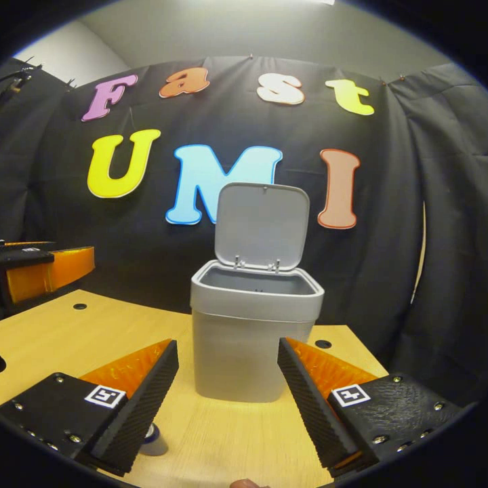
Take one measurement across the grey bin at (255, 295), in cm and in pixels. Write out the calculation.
Physical span ≈ 18.0 cm
Opposite edges: (191, 290), (323, 295)
Apparent span = √((323 - 191)² + (295 - 290)²) = 132 px
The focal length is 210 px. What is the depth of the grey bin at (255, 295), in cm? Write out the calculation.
Distance from the camera = focal length × physical span / apparent span = 210 × 18.0 / 132 = 28.6 cm
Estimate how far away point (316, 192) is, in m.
0.64
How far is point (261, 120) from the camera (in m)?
0.62
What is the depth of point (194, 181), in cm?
65.6
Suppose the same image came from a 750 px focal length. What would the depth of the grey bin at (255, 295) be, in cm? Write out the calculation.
Distance from the camera = focal length × physical span / apparent span = 750 × 18.0 / 132 = 102.3 cm
